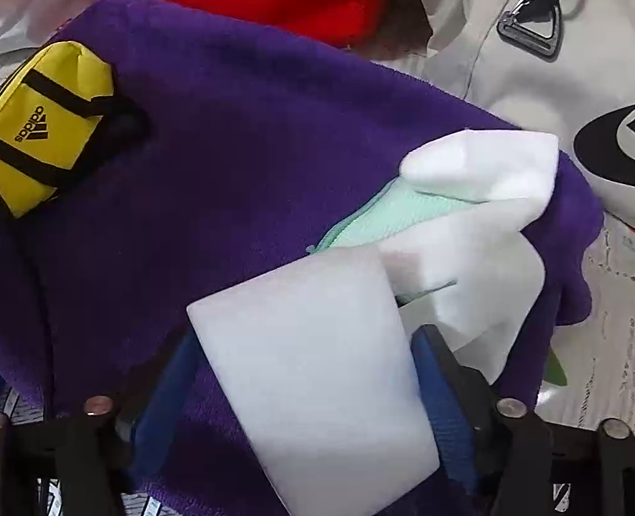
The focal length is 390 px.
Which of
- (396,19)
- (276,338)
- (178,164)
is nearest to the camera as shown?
(276,338)

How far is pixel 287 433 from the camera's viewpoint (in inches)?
3.87

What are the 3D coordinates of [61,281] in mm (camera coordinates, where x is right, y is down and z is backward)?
(-124, 14, -159)

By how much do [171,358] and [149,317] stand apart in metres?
0.07

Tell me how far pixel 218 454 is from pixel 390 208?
0.12 m

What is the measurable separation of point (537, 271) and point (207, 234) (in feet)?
0.45

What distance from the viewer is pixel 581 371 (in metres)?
0.16

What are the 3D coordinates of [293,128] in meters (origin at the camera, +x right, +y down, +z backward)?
(-0.013, -0.068, -0.196)

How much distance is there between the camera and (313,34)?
0.21m

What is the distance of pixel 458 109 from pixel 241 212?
0.12m

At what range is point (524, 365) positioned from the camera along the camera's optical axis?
5.04 inches

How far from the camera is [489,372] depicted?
0.12 m

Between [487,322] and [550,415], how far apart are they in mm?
84

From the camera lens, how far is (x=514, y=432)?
0.07 meters

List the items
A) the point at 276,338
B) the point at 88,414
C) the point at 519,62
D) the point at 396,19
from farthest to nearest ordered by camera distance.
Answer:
the point at 396,19
the point at 519,62
the point at 276,338
the point at 88,414

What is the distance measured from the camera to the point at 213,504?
0.10 m

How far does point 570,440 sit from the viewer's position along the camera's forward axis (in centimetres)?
6.8

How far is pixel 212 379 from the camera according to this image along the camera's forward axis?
0.482ft

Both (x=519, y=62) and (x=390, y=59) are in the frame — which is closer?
(x=519, y=62)

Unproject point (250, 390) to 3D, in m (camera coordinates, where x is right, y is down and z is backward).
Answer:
(-0.018, 0.036, -0.099)

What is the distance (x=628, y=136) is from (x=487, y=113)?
79mm

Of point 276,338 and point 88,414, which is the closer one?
point 88,414

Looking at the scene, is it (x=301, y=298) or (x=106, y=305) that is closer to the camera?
(x=301, y=298)
